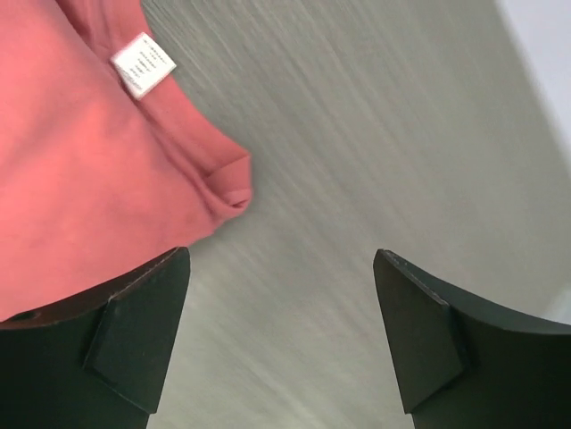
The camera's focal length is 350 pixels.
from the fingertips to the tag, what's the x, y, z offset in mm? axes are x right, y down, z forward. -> (-90, -114, 71)
